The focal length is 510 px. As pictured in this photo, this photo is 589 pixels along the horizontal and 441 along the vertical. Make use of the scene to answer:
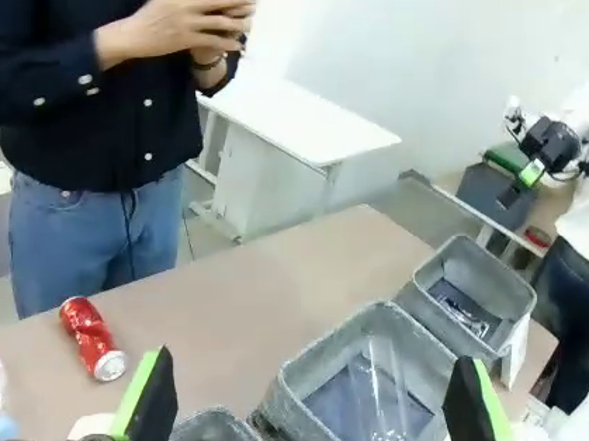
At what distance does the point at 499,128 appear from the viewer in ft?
11.402

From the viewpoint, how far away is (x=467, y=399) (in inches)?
4.71

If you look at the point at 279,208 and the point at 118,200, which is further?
the point at 279,208

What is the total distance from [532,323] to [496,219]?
3.210ft

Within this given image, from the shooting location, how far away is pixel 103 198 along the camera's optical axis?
0.829m

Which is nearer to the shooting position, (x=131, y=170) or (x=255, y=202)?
(x=131, y=170)

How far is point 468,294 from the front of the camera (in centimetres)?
105.6

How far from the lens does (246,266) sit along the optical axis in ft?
3.122

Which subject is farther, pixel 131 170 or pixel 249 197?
pixel 249 197

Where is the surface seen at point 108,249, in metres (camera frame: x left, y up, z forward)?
(0.343, -0.052, 0.901)

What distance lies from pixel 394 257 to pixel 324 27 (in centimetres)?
179.9

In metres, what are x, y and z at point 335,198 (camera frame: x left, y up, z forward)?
(-0.249, 0.134, 3.107)

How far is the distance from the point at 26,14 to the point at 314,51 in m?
2.162

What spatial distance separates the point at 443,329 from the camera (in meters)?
0.834

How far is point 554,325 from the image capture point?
1.069 m

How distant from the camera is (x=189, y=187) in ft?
9.450

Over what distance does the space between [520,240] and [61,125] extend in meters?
1.737

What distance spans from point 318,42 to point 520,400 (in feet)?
7.186

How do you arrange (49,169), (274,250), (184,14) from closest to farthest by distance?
(184,14)
(49,169)
(274,250)

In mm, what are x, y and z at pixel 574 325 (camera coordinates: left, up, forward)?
(-643, -233, 1031)

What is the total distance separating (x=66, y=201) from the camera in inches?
31.47

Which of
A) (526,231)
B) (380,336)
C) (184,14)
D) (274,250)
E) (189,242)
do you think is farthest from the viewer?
(189,242)

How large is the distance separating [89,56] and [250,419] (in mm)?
524
